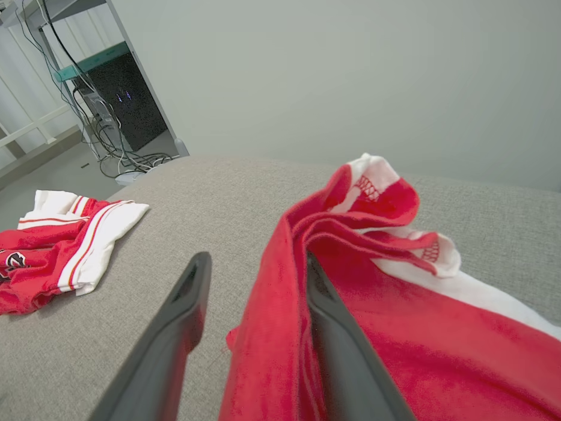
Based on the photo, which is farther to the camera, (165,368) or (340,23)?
(340,23)

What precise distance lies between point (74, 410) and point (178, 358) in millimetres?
194

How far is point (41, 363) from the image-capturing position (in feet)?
0.72

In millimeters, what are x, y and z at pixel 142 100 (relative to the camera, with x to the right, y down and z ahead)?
(-712, -572, 1503)

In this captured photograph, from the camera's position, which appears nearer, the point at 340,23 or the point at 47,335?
the point at 47,335

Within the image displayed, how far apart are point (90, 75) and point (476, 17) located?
1358mm

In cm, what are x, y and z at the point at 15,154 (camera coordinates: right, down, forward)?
(-174.3, -37.9, 177.6)

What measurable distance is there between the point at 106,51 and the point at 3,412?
4.694 feet

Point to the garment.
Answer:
[435,342]

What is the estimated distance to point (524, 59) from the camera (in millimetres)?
423

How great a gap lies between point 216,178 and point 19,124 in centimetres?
214.3

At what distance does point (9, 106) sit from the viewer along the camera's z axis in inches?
66.87

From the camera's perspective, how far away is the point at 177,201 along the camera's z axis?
382mm

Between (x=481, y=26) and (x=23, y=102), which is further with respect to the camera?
(x=23, y=102)

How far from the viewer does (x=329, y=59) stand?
21.89 inches

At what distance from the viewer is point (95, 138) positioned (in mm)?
1540

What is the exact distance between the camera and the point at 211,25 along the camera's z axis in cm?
63.5

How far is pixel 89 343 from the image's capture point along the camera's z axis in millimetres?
224
